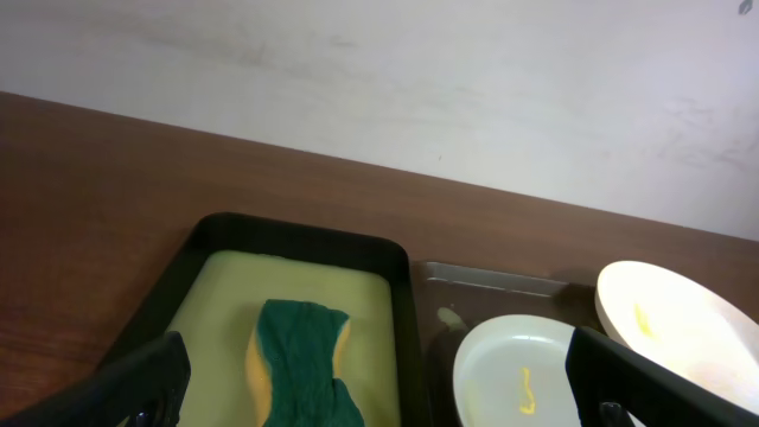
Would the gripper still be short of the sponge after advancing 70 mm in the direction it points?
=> Yep.
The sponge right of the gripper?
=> Nope.
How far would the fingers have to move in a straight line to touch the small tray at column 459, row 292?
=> 313 mm.
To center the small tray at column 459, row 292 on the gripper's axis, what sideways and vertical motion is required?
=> Right by 81 mm; down by 173 mm.
